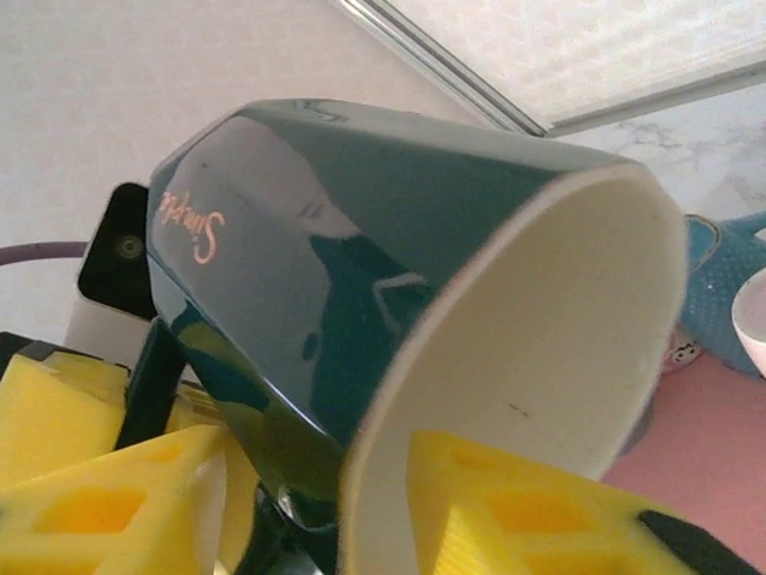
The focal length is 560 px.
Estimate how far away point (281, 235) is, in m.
0.088
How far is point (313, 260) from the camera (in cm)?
8.0
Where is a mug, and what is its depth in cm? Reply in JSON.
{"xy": [375, 274], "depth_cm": 7.1}
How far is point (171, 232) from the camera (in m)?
0.121
